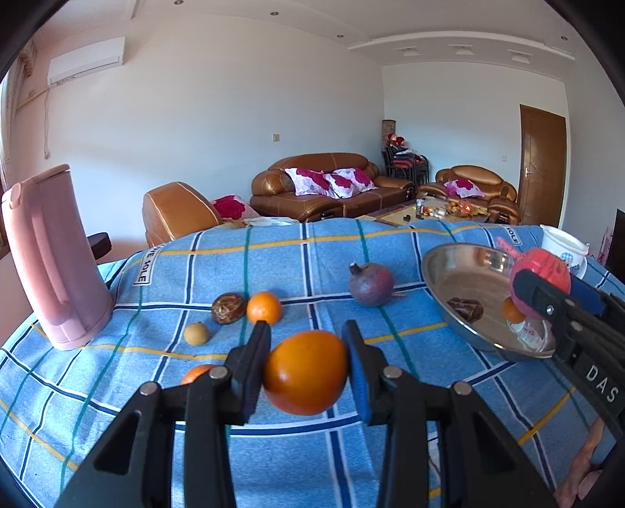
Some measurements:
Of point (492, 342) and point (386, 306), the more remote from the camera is point (386, 306).
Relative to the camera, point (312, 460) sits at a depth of 0.4 ft.
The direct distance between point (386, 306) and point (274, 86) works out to 9.9 ft.
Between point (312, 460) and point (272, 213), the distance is 7.4 ft.
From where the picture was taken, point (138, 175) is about 5.5 ft away.
